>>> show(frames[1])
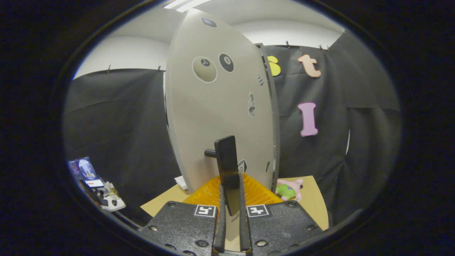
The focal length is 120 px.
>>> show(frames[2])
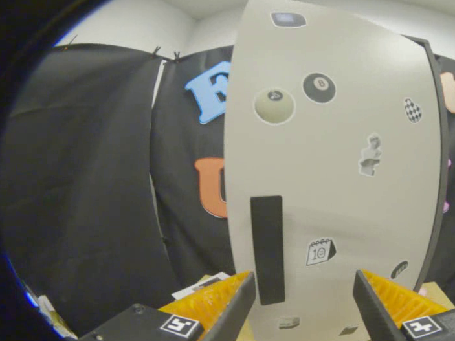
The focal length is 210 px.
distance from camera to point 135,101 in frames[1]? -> Approx. 82.6 centimeters.
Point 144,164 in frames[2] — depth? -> Approx. 104.1 centimeters.
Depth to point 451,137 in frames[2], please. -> Approx. 54.3 centimeters.
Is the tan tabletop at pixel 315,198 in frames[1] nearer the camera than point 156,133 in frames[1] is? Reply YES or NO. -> YES.
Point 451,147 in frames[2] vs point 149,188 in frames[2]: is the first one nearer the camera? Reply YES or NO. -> YES.
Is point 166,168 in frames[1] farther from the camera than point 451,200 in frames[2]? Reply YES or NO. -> YES.
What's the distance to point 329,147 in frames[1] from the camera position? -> Approx. 76.3 centimeters.
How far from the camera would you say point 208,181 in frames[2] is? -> Approx. 93.5 centimeters.
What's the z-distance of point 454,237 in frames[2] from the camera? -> Approx. 51.3 centimeters.
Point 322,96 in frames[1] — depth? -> Approx. 70.9 centimeters.
